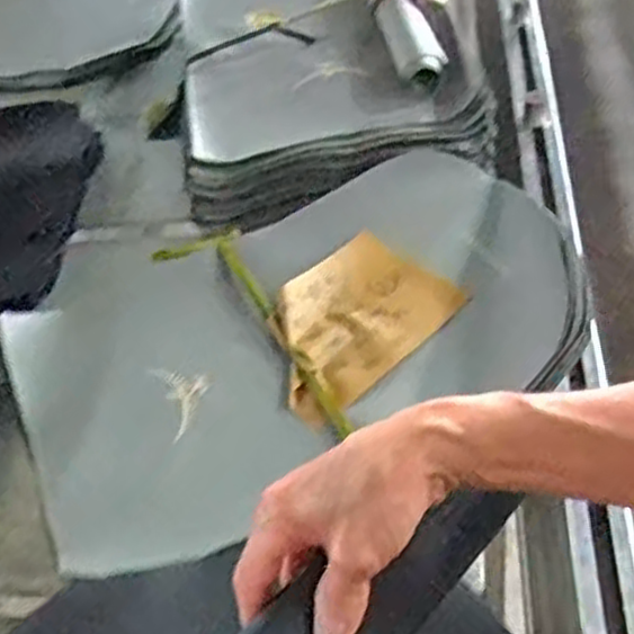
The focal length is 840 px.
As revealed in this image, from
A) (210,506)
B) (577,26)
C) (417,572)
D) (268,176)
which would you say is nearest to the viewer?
(417,572)

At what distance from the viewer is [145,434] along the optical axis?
27.83 inches

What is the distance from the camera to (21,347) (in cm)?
75.0

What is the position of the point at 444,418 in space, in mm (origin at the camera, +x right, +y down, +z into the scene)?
(59, 47, 385)

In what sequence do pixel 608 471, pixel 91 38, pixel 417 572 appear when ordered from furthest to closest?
pixel 91 38
pixel 417 572
pixel 608 471

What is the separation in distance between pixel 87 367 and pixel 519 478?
0.461 m

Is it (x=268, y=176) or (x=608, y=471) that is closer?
(x=608, y=471)

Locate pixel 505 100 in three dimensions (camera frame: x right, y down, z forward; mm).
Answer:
(224, -257, 1003)

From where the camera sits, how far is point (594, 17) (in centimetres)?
240.9

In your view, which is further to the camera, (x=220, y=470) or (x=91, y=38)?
(x=91, y=38)

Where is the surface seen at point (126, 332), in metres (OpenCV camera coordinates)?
(-0.171, 0.014, 0.762)

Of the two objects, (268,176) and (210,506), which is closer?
(210,506)

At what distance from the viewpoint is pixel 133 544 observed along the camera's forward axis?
0.647 meters

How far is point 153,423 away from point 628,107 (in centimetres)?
175.0

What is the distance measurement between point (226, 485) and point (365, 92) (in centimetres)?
47.8

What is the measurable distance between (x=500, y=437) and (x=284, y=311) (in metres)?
0.390

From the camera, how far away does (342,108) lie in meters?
0.933

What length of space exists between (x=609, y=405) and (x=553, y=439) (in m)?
0.029

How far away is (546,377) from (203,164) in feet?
1.334

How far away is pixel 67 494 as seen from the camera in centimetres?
67.3

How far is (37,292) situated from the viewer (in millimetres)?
899

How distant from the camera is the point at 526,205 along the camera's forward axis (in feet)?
2.399

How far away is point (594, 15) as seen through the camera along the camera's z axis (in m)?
2.421
